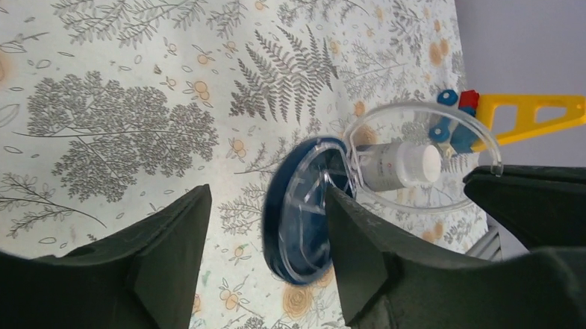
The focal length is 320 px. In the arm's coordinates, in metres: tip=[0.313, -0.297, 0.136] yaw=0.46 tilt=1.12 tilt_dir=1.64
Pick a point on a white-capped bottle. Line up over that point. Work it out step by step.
White-capped bottle: pixel (400, 165)
Going straight down, the gripper lands at: (266, 193)
Gap right in the picture ≈ 0.215 m
Gap up in the picture ≈ 0.024 m
Picture right, in the arm's axes = (cos(yaw), sin(yaw)) = (cos(0.46), sin(0.46)) = (0.896, 0.444)
Picture up, in the arm's axes = (-sin(yaw), cos(yaw)) = (-0.444, 0.896)
Move = gap right × picture right + gap up × picture up = 0.215 × (0.896, 0.444) + 0.024 × (-0.444, 0.896) = (0.182, 0.117) m
Target = tip + move = (0.313, -0.297) + (0.182, 0.117) = (0.495, -0.180) m
Distance to move = √(0.182² + 0.117²) = 0.216 m
Lined up before the move (within 0.02 m)? 0.216 ≥ 0.02, so no
